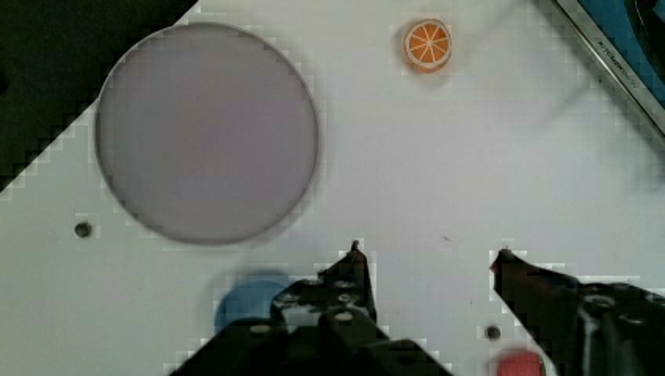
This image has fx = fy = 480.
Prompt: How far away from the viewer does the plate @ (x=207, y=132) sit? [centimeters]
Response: around 52.8 centimeters

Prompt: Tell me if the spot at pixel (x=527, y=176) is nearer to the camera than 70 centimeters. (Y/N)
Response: Y

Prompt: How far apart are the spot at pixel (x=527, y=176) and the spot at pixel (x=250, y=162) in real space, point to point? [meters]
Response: around 0.309 meters

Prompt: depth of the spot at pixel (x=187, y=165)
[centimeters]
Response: around 52.7 centimeters

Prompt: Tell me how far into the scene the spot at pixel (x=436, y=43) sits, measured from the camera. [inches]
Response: around 21.1 inches

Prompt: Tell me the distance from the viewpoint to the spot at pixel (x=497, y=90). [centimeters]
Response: around 54.6 centimeters

